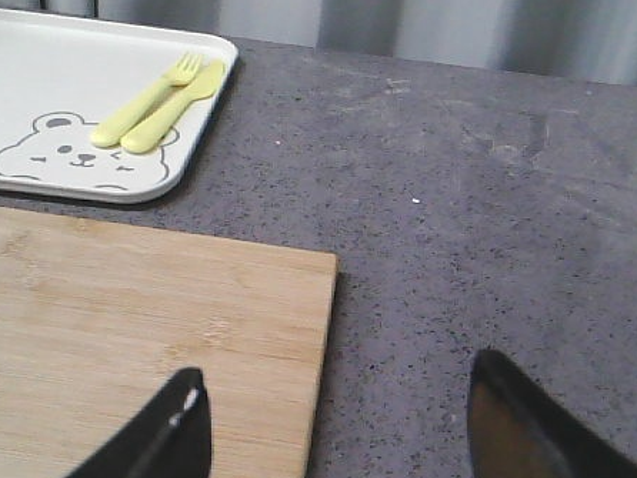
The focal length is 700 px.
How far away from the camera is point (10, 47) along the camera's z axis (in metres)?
0.610

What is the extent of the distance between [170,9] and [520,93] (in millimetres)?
363

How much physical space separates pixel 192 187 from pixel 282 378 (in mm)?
189

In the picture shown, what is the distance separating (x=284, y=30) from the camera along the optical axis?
71.6 cm

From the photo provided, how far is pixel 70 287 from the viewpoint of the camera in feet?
1.190

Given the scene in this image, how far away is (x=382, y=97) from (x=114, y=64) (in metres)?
0.230

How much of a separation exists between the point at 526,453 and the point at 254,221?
370 millimetres

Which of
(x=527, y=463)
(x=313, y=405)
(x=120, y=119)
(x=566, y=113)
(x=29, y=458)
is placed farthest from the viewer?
(x=566, y=113)

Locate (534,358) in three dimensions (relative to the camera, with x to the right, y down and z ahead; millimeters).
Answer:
(114, 63, 372)

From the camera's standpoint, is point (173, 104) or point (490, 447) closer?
point (490, 447)

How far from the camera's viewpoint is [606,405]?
13.77 inches

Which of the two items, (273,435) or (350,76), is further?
(350,76)

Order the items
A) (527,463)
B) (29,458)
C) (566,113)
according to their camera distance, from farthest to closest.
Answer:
(566,113) > (29,458) > (527,463)

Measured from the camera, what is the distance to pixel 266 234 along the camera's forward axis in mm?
438

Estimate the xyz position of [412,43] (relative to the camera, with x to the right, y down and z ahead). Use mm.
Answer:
(96, -200, 714)

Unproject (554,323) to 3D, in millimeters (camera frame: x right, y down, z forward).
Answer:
(133, 47, 395)

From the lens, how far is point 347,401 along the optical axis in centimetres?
33.7

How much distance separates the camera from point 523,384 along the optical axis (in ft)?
0.328

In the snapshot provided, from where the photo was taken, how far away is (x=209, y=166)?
49.5 centimetres

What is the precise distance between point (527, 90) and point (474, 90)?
5.1 cm

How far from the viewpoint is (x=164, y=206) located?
45.1 cm

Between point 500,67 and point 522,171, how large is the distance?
212 millimetres
